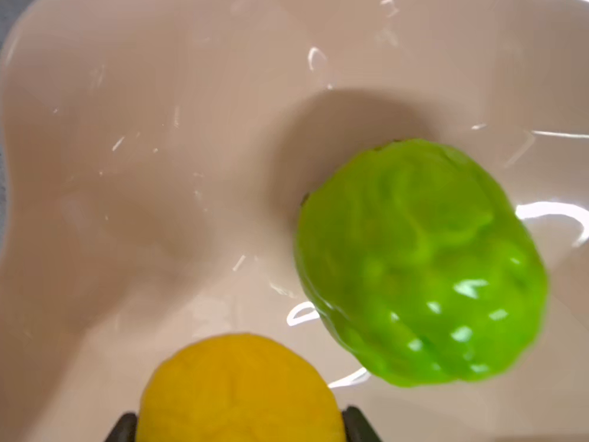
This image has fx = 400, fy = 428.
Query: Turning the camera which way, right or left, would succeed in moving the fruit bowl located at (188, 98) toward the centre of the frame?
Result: left
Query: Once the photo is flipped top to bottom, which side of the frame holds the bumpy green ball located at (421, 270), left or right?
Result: right
